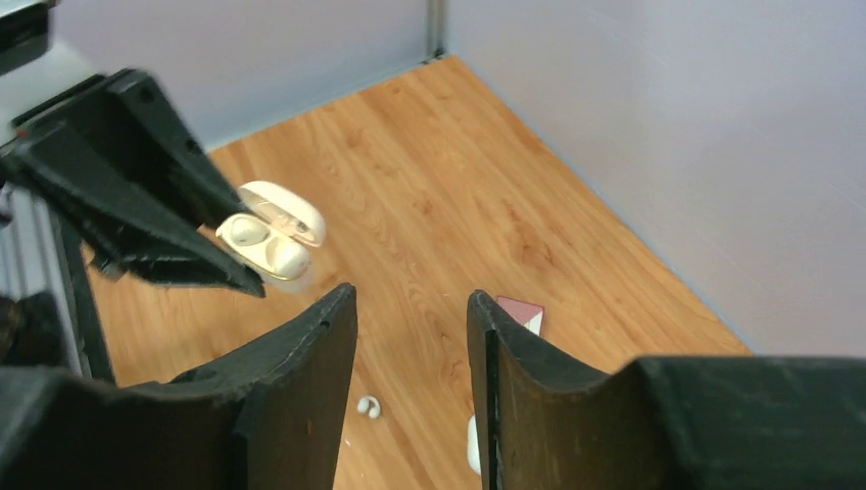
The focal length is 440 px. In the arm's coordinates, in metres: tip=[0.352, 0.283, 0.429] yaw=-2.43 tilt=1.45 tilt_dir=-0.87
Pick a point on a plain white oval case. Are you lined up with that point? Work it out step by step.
Plain white oval case: pixel (266, 237)
Spot straight below the gripper: (404, 455)
Gap right in the image ≈ -0.073 m
Gap up in the image ≈ 0.056 m
Image right, in the arm's axes = (cos(yaw), sin(yaw)) = (cos(-2.43), sin(-2.43)) = (-0.757, -0.653)
Image up, in the arm's axes = (-sin(yaw), cos(yaw)) = (0.653, -0.757)
Move = gap right × image right + gap up × image up = -0.073 × (-0.757, -0.653) + 0.056 × (0.653, -0.757) = (0.092, 0.005) m
Target = tip + move = (0.352, 0.283) + (0.092, 0.005) = (0.444, 0.288) m
Distance to move = √(0.092² + 0.005²) = 0.092 m
Lined up (within 0.02 m)? 0.092 ≥ 0.02, so no
